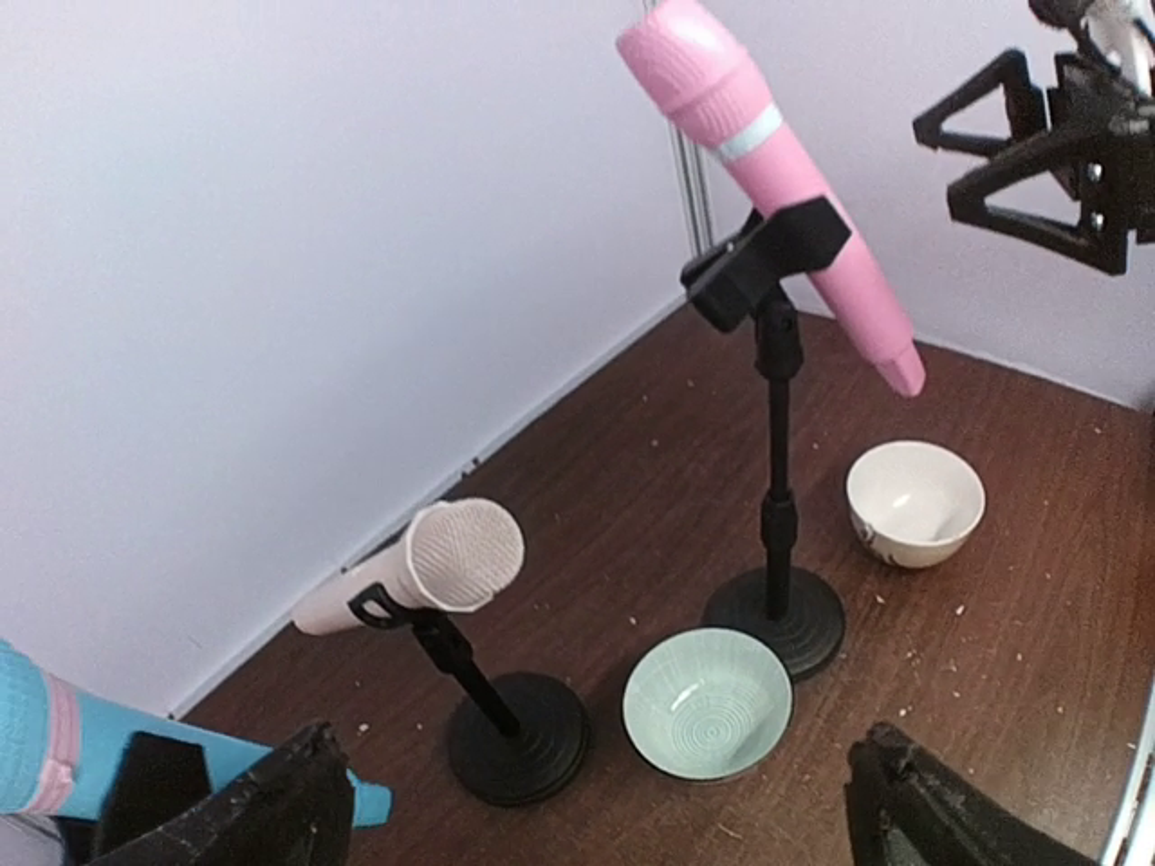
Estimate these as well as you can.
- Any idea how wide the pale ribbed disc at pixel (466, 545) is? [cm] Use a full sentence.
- In reality, the pale ribbed disc at pixel (466, 545) is 4.9 cm wide.
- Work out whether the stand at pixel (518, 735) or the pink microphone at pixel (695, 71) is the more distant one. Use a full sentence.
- Between the stand at pixel (518, 735) and the pink microphone at pixel (695, 71), the object deeper in the scene is the stand.
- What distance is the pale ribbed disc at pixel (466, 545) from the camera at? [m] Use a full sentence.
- The pale ribbed disc at pixel (466, 545) sits 0.249 m from the camera.
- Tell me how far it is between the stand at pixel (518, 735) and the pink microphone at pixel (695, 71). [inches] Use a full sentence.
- The stand at pixel (518, 735) and the pink microphone at pixel (695, 71) sit about 16.8 in from each other.
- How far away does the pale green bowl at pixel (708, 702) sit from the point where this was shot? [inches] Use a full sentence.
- Along the camera's viewing axis, the pale green bowl at pixel (708, 702) is 15.8 in out.
